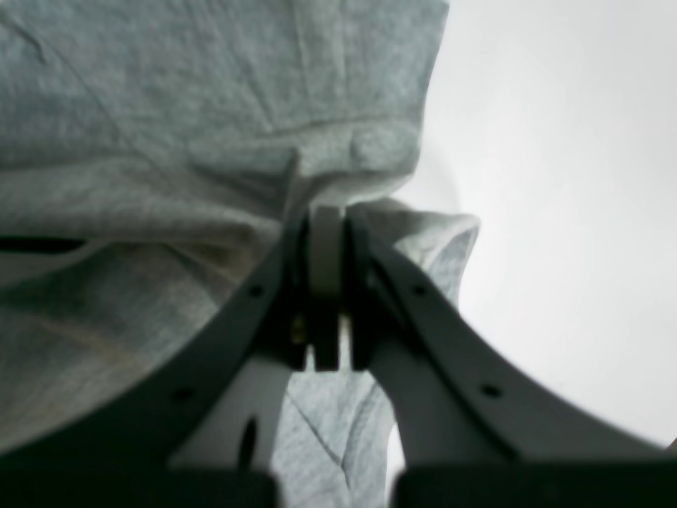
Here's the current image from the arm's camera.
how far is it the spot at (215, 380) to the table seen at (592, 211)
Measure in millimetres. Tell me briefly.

Straight-line distance, the spot at (215, 380) to the table seen at (592, 211): 283 mm.

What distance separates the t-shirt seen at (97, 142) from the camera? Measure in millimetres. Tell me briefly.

The t-shirt seen at (97, 142) lies at roughly 141 mm from the camera.

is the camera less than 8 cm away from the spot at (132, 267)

No.

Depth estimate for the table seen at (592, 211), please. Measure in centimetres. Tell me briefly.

From the lens, the table seen at (592, 211) is about 26.3 cm away.

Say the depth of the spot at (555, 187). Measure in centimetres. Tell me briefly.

The estimated depth of the spot at (555, 187) from the camera is 24.7 cm.

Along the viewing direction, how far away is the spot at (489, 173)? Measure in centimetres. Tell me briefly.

Seen from the camera, the spot at (489, 173) lies at a depth of 22.7 cm.

